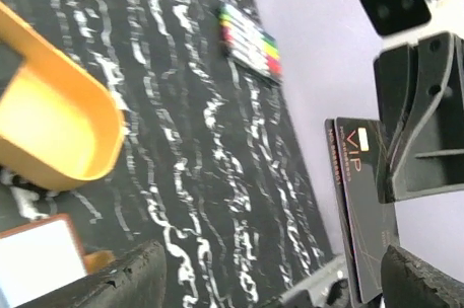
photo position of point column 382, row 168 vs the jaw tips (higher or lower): higher
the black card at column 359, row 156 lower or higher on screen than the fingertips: higher
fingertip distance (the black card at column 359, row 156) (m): 0.084
